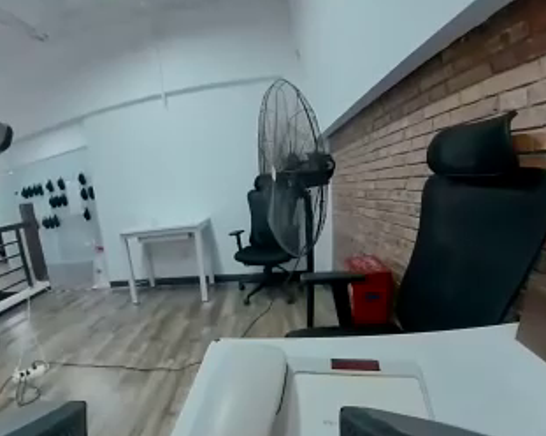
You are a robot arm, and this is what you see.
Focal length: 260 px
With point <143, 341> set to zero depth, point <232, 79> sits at 1.05 metres.
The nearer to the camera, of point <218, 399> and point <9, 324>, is point <218, 399>.
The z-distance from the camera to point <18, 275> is 2.62 metres.
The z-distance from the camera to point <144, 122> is 2.69 metres.
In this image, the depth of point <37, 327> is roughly 1.71 metres.
